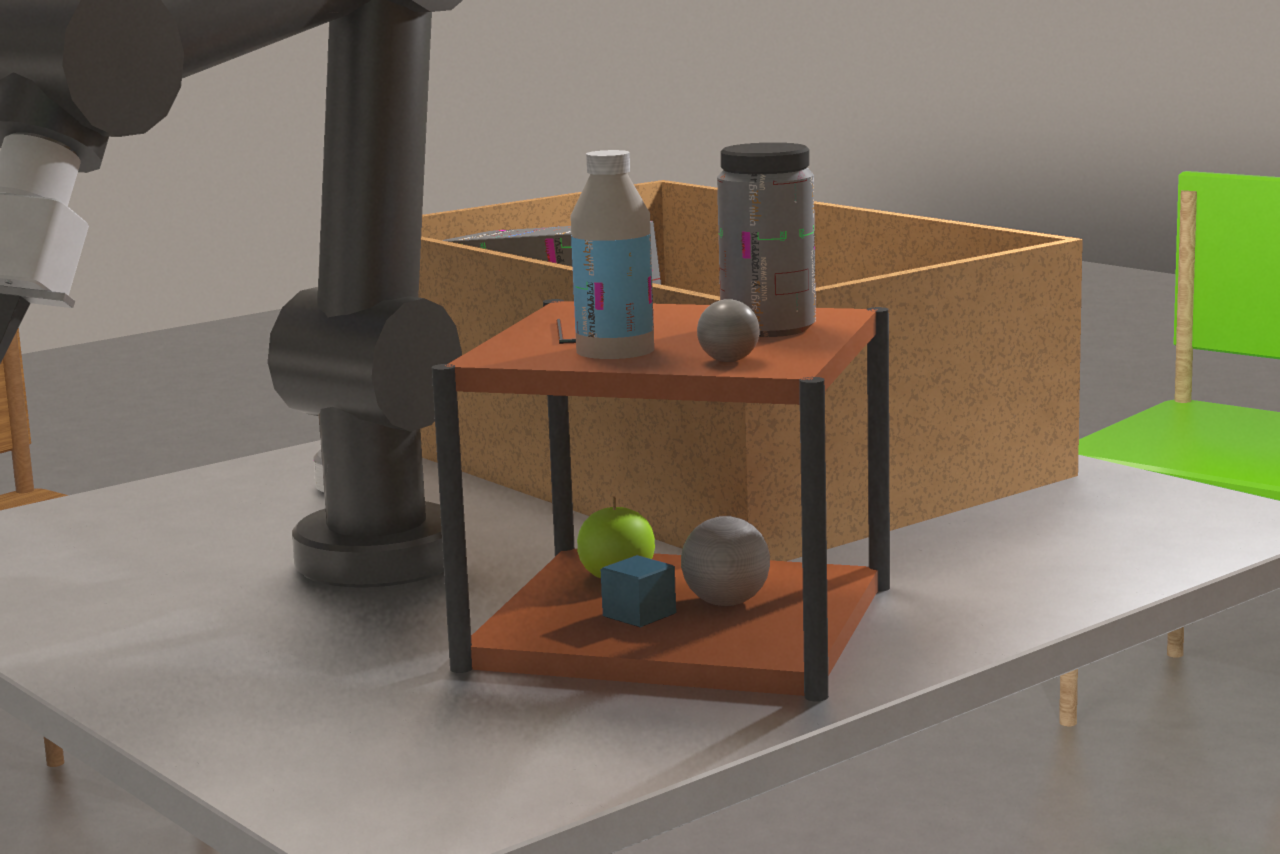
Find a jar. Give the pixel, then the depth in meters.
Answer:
(768,234), 1.502 meters

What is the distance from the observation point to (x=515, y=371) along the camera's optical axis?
1456mm

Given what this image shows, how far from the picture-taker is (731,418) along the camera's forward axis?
1696mm

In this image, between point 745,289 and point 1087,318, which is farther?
point 1087,318

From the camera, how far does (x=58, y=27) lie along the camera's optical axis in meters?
1.425

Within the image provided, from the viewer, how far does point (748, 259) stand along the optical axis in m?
1.510

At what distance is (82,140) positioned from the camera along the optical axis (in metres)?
1.455

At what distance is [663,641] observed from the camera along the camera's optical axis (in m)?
1.517

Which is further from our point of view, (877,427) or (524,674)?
(877,427)

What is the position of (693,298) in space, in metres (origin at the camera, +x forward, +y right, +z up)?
(1.707, 0.043, 0.103)

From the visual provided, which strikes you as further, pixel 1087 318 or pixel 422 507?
pixel 1087 318

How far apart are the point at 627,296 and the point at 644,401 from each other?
0.326 meters

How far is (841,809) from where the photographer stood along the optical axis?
3.164 metres

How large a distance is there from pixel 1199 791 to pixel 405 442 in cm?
186.4

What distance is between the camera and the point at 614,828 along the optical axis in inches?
50.85

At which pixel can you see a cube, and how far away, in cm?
(638, 591), 153.8 cm

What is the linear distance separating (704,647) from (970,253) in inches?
25.30

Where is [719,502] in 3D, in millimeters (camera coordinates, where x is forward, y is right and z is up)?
(1729, 65, -62)

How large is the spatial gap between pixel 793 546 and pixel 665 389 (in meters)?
0.354
